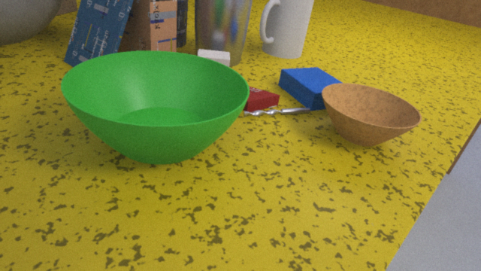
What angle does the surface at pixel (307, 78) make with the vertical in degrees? 90
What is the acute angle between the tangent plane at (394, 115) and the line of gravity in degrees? 35
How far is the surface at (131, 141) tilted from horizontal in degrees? 64
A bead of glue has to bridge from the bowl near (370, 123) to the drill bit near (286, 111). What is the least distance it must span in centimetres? 2.7
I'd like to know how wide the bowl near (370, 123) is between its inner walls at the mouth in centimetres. 10.3
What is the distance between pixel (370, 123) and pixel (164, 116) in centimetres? 20.6
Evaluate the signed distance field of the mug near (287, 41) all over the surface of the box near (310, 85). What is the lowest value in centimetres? 10.7
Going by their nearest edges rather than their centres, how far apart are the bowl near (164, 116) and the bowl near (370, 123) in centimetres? 9.1
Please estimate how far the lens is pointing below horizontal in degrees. 32
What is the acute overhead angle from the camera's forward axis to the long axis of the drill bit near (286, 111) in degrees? 66
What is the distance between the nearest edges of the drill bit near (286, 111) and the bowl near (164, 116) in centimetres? 4.1
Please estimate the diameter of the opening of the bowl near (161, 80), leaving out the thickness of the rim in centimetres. 15.5
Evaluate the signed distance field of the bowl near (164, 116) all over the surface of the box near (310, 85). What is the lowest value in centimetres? 11.7
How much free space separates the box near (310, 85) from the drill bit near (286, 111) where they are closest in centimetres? 0.5
